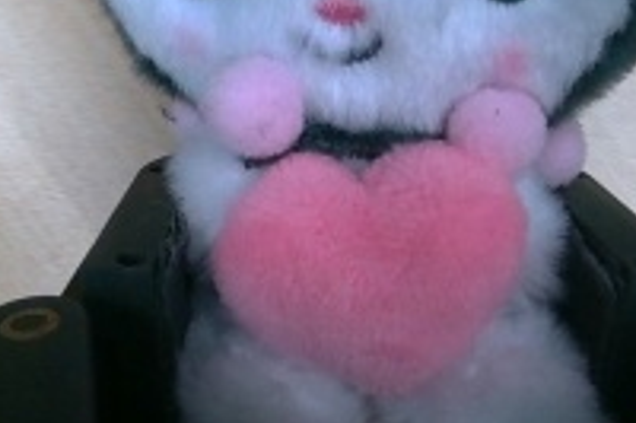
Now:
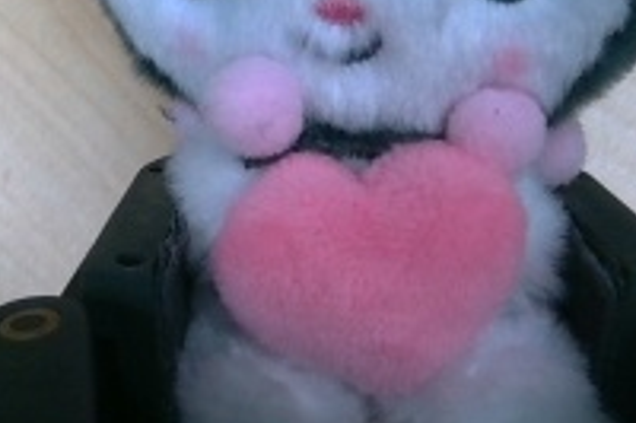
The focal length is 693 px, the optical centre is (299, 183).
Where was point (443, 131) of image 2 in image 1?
moved
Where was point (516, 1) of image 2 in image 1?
moved
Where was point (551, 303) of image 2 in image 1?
on the gripper
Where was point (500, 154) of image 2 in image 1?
moved
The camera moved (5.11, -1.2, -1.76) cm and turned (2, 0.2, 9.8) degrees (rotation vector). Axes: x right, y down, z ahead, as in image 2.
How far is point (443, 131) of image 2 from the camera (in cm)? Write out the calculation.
Same point in image 1: it moved, so can't triangulate
Depth by eye ≈ 7.5 cm
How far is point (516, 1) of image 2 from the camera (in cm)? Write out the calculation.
Same point in image 1: it moved, so can't triangulate
Depth by eye ≈ 6.9 cm
